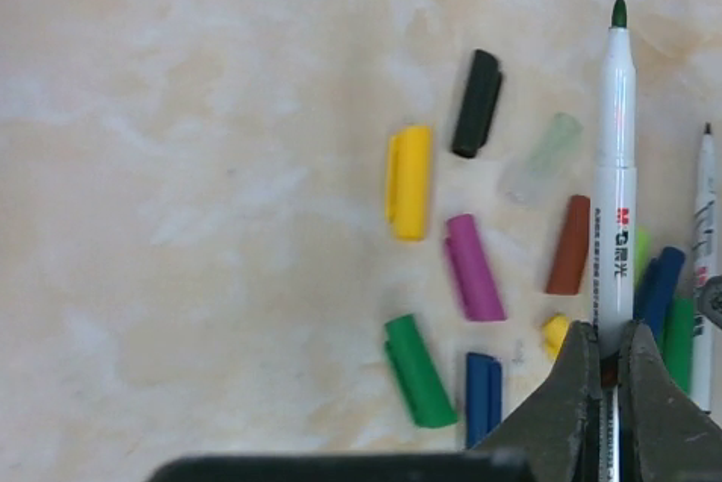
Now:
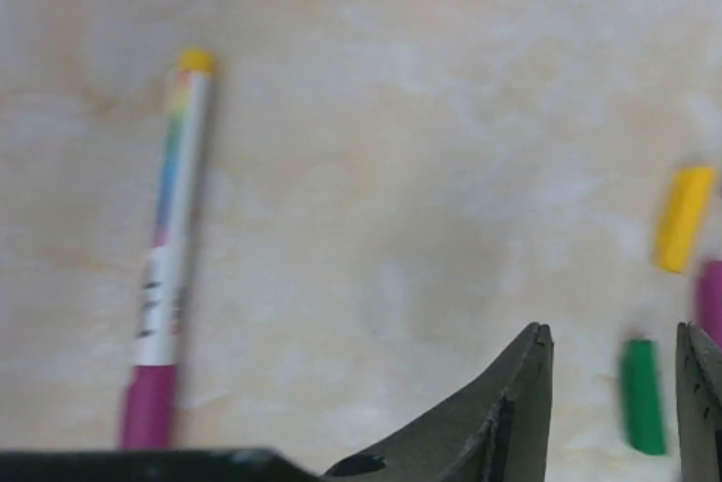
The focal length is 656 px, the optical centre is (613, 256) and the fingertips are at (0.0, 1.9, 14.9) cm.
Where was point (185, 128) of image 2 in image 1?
out of view
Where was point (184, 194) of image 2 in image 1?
out of view
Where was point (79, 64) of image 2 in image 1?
out of view
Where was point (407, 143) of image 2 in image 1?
[64, 179]
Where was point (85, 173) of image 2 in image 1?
out of view
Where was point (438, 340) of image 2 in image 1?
[164, 381]
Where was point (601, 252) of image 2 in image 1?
[332, 240]
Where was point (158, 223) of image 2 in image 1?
out of view
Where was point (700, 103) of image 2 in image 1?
[399, 66]
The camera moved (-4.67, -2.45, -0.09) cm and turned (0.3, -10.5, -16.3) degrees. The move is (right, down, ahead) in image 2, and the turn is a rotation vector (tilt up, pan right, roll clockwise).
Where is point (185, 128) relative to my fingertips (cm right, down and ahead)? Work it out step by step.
Match in image 1: out of view, so can't triangulate
Depth by eye ≈ 20.4 cm
Right of the camera ≈ -13.5 cm
Down from the camera ≈ -4.0 cm
Offset = (right, down, depth) - fingertips = (-13.5, -4.0, 20.4) - (0.0, 1.9, 14.9) = (-13.5, -5.9, 5.5) cm
Would closing now pinch that exact spot? no
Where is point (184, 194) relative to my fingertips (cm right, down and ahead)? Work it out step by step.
Match in image 1: out of view, so can't triangulate
Depth by eye ≈ 20.4 cm
Right of the camera ≈ -13.5 cm
Down from the camera ≈ -1.9 cm
Offset = (right, down, depth) - fingertips = (-13.5, -1.9, 20.4) - (0.0, 1.9, 14.9) = (-13.5, -3.8, 5.5) cm
Would closing now pinch that exact spot? no
